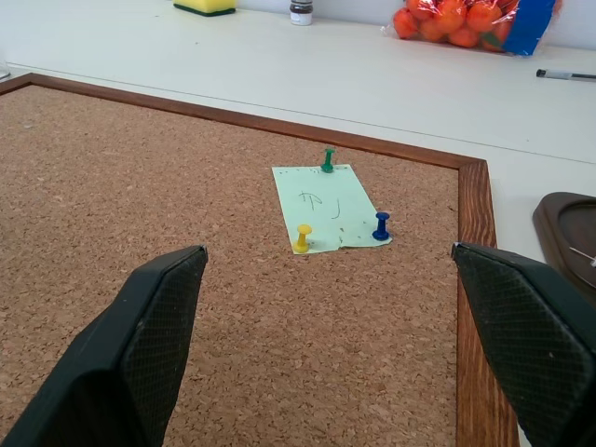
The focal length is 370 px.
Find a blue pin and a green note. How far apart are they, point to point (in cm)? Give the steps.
Blue pin: pixel (381, 226), depth ≈ 18.0 cm
Green note: pixel (328, 209), depth ≈ 20.1 cm
Gap across the image ≈ 2.6 cm
Depth gap = 20.1 - 18.0 = 2.1 cm
Total distance = √(gap across the image² + depth gap²) = √(2.6² + 2.1²) = 3.3 cm
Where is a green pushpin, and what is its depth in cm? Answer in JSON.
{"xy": [328, 159], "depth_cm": 22.8}
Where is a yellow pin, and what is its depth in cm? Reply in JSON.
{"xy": [303, 237], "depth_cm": 17.0}
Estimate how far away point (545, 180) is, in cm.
25.8
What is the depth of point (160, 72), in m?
0.387
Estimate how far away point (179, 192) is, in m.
0.205
